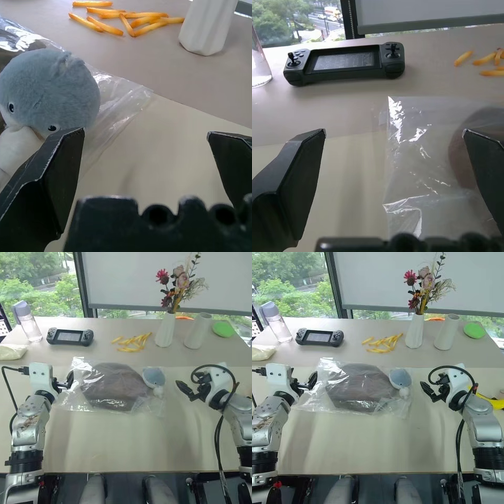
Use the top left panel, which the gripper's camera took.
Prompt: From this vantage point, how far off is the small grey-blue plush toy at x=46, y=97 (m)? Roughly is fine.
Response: 0.14 metres from the camera.

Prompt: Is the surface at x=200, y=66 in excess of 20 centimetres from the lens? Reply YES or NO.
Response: YES

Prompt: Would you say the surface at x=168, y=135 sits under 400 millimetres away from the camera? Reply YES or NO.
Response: YES

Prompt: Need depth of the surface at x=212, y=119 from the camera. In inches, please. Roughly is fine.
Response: The camera is 8 inches from the surface at x=212, y=119.

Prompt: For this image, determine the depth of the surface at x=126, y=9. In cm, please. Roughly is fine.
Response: The surface at x=126, y=9 sits about 37 centimetres away.

